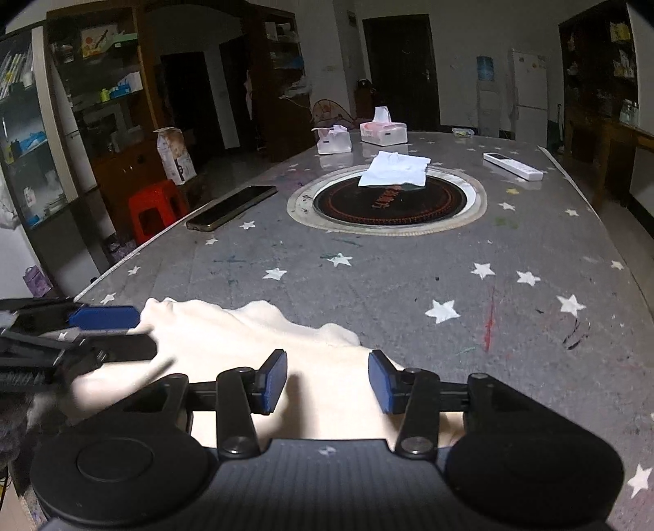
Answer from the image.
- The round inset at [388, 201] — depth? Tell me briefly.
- Seen from the camera, the round inset at [388, 201] lies at a depth of 16.7 in.
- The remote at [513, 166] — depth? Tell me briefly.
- Seen from the camera, the remote at [513, 166] lies at a depth of 18.3 in.
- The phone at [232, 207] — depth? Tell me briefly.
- Seen from the camera, the phone at [232, 207] lies at a depth of 18.3 in.
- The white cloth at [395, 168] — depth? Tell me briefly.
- Seen from the camera, the white cloth at [395, 168] lies at a depth of 20.6 in.
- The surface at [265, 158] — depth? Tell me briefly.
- Seen from the camera, the surface at [265, 158] lies at a depth of 150.6 in.
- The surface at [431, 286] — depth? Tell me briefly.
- Seen from the camera, the surface at [431, 286] lies at a depth of 9.9 in.
